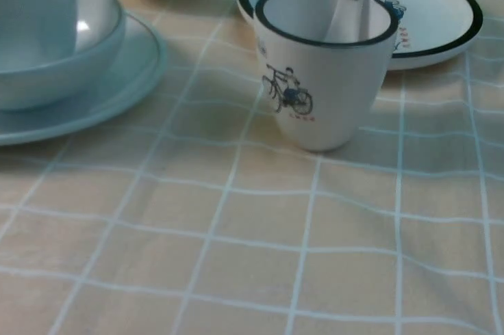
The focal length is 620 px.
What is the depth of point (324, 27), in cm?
36.8
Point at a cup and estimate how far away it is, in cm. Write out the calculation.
Location: (323, 76)
Edges: (259, 68), (387, 68)
Span in the image = 387 − 259 = 128 px
True span ≈ 6.9 cm
Distance = focal length × true span / span in the image = 620 × 6.9 / 128 = 33.4 cm
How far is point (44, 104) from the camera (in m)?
0.342
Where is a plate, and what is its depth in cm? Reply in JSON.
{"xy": [439, 12], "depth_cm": 50.9}
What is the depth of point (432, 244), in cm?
32.2
